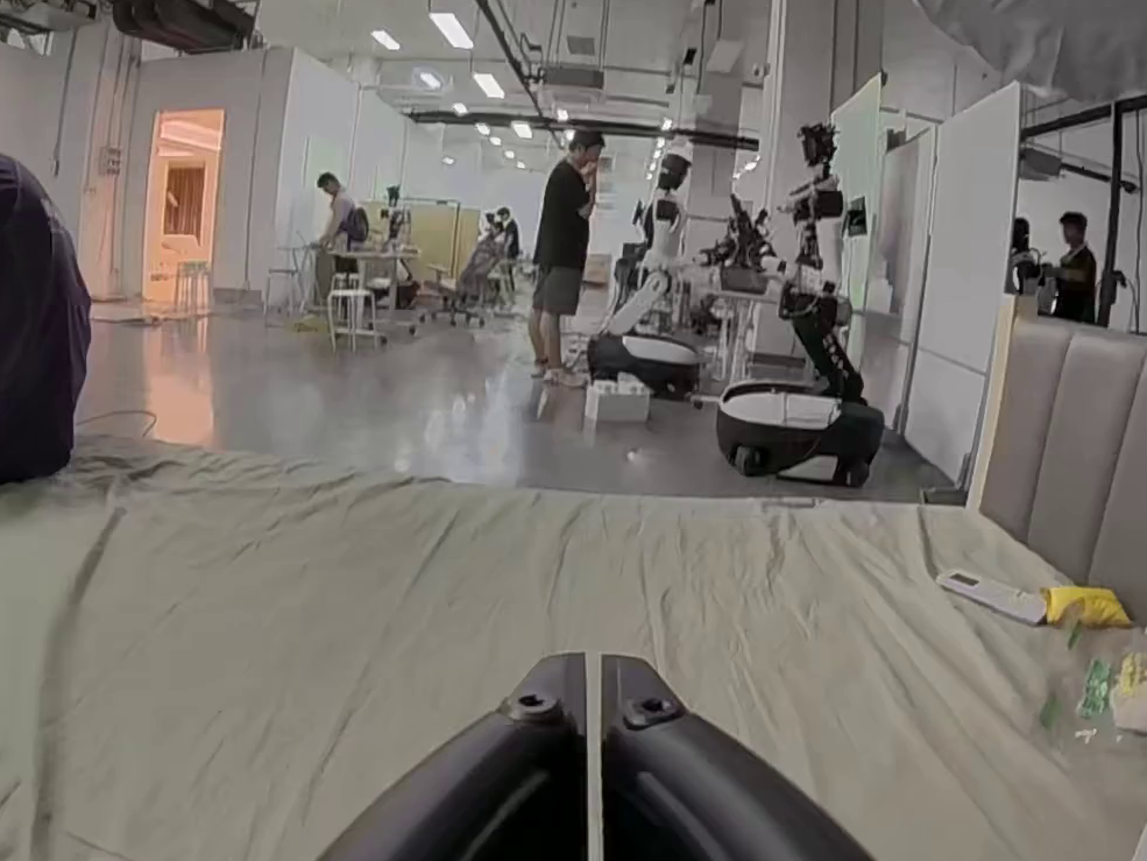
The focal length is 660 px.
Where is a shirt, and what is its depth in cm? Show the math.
Location: (563, 240)
Endpoints: (559, 267), (568, 160)
Apparent size = √((568 - 559)² + (267 - 160)²) = 107 px
Real size ≈ 71.0 cm
Depth = focal length · real size / apparent size = 660 · 71.0 / 107 = 437.9 cm
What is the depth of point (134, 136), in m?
6.211
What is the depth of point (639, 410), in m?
3.522
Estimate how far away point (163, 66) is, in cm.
612.4
